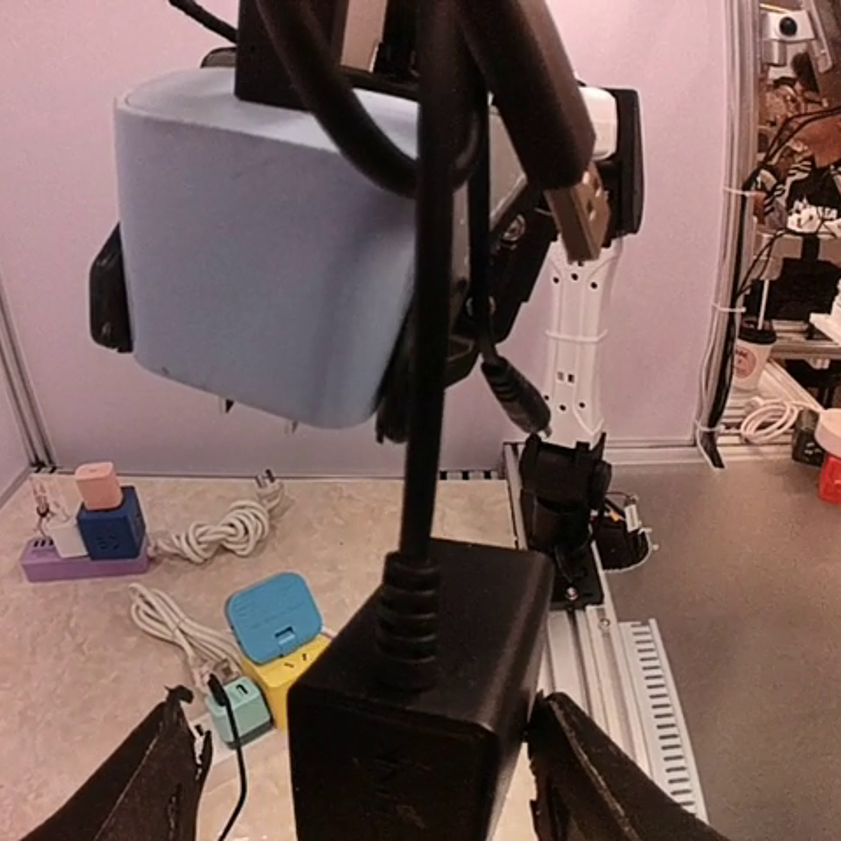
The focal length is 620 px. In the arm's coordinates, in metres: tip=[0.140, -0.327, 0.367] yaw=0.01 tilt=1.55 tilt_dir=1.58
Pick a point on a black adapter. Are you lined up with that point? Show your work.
Black adapter: pixel (389, 763)
Going straight down, the gripper lands at: (361, 727)
Error right in the image ≈ 0.005 m
Error up in the image ≈ -0.013 m
Image right, in the arm's axes = (cos(yaw), sin(yaw)) = (cos(0.01), sin(0.01)) = (1.000, 0.010)
Image up, in the arm's axes = (-sin(yaw), cos(yaw)) = (-0.010, 1.000)
Move = error right · image right + error up · image up = 0.005 · (1.000, 0.010) + (-0.013) · (-0.010, 1.000) = (0.005, -0.013) m
Target = tip + move = (0.140, -0.327) + (0.005, -0.013) = (0.145, -0.340) m
Length of the move = √(0.005² + (-0.013)²) = 0.014 m
Lined up (within 0.02 m)? 0.014 < 0.02, so yes
